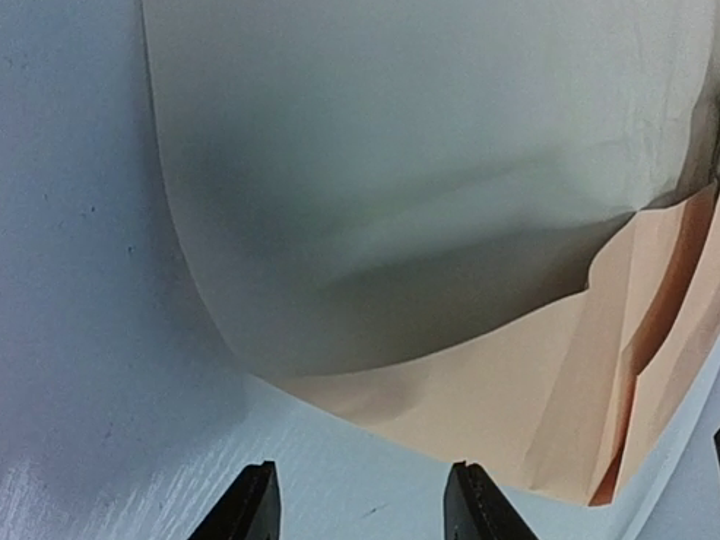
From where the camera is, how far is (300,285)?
0.374ft

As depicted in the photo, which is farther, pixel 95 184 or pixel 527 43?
pixel 527 43

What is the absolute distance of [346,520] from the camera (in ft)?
0.494

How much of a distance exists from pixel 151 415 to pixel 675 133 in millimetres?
298

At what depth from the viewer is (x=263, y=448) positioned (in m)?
0.121

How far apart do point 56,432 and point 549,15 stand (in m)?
0.185

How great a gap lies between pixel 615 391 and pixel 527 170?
0.184 m

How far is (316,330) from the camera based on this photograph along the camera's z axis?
0.395 ft

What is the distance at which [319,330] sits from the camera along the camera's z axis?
121 millimetres

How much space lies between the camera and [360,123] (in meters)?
0.111

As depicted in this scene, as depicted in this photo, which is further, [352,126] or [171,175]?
[352,126]

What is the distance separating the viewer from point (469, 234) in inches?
5.79

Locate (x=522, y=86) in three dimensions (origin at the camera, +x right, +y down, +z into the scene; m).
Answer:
(0.052, -0.058, 0.145)

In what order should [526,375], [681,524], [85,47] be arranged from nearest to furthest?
[85,47] < [526,375] < [681,524]

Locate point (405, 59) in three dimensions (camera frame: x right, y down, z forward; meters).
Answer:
(0.011, -0.052, 0.114)

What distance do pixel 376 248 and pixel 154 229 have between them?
5.6 centimetres

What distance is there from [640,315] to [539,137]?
167 millimetres

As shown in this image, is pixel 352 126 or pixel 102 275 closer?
pixel 102 275

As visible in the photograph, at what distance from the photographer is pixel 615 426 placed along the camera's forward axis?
282 mm

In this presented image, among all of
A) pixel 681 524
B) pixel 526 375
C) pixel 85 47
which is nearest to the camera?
pixel 85 47

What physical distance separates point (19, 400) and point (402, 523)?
0.141m

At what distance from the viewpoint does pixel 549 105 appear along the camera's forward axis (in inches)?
6.18

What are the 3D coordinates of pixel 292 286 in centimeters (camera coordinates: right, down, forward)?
(-1.5, 0.4, 11.3)
